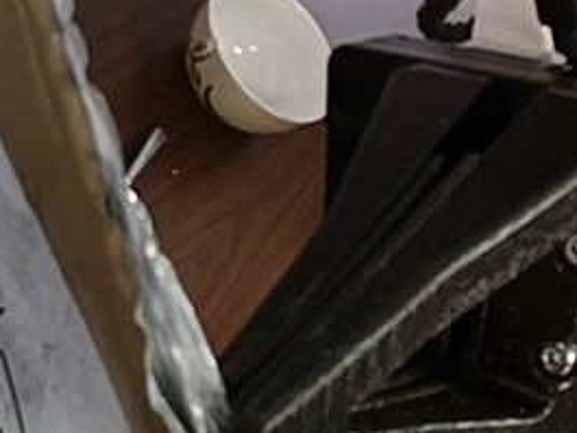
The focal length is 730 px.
Checking the surface at [497, 364] against the surface at [290, 16], the one with less depth is the surface at [497, 364].
Measured in 3D, the distance from the surface at [290, 16] to the surface at [423, 70] is 41.3 centimeters.
In the depth comparison of the surface at [170, 44] and the surface at [423, 70], the closer one is the surface at [423, 70].
Between the surface at [358, 77] and the surface at [216, 188], the more distant from the lens is the surface at [216, 188].
The range from the camera to the surface at [517, 38] is 15.0 centimeters.
